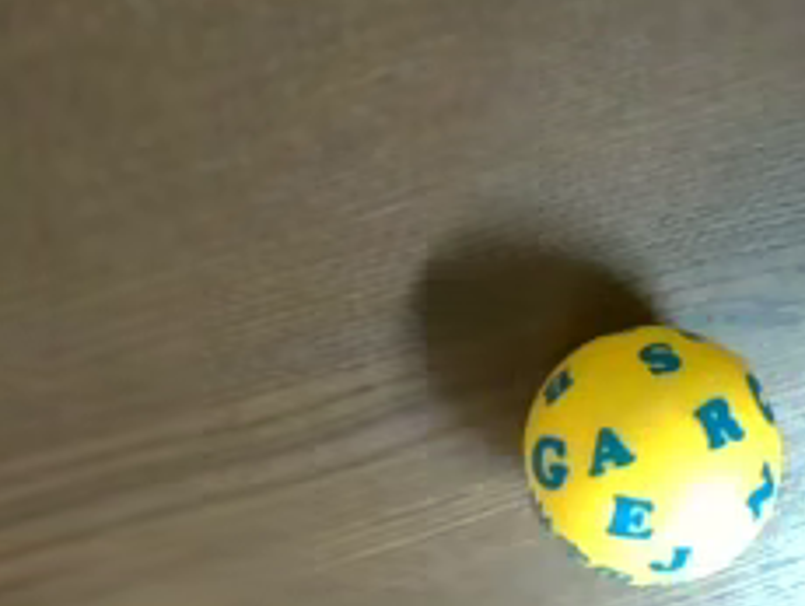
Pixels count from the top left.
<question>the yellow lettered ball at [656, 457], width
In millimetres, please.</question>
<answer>61</answer>
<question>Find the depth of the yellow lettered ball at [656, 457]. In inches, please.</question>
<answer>10.4</answer>
